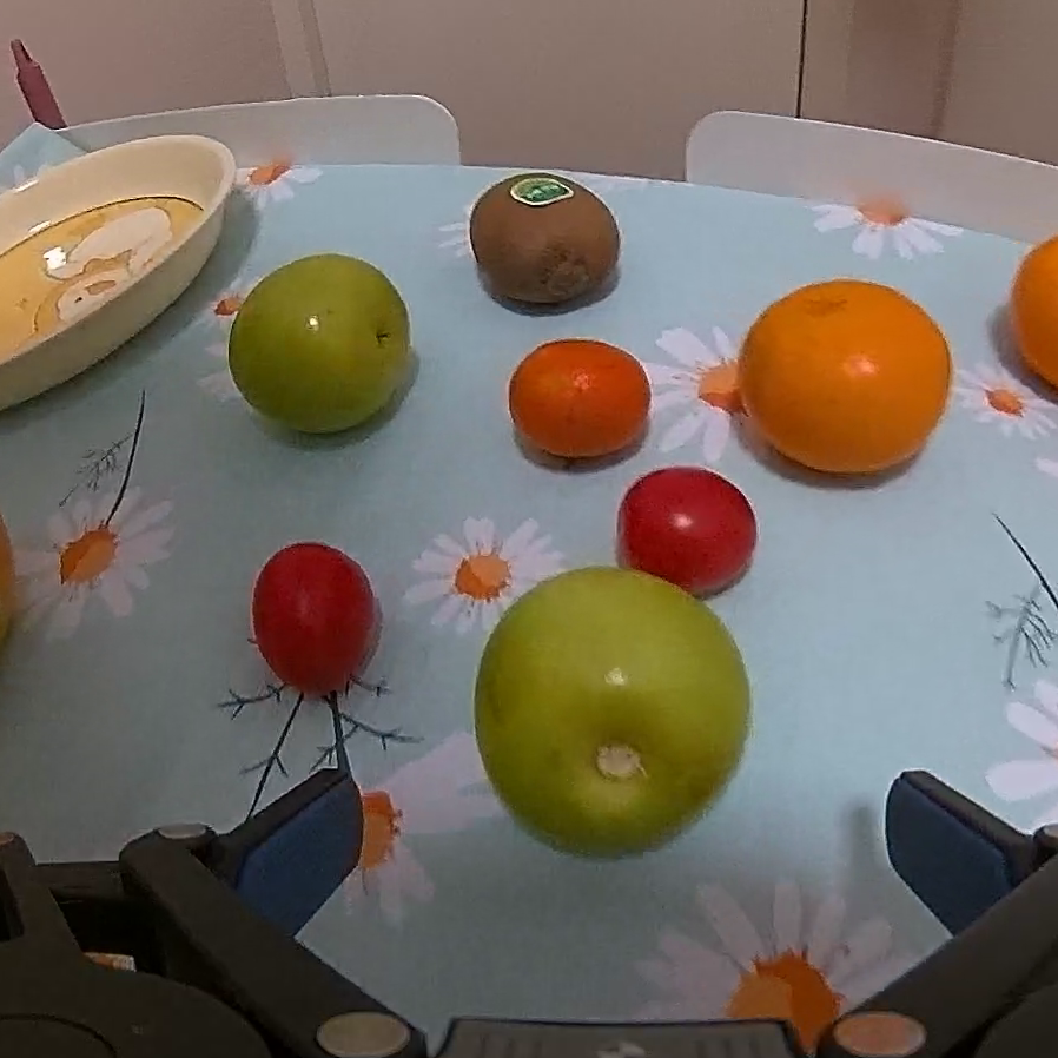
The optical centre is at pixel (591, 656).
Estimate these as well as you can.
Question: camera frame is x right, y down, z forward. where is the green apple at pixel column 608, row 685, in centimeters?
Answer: [-0.1, 1.9, 15.1]

